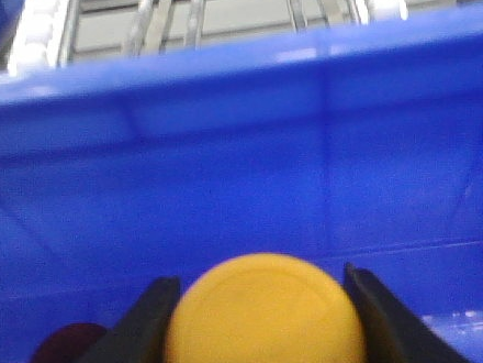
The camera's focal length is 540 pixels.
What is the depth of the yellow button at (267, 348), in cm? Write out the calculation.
True size ≈ 3.5 cm
Edge pixels: (165, 348), (363, 348)
Size in pixels = 363 − 165 = 198 px
Distance = focal length × true size / size in pixels = 540 × 3.5 / 198 = 9.5 cm
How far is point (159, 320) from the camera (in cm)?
9.4
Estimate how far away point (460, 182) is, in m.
0.229
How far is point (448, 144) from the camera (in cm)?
20.8
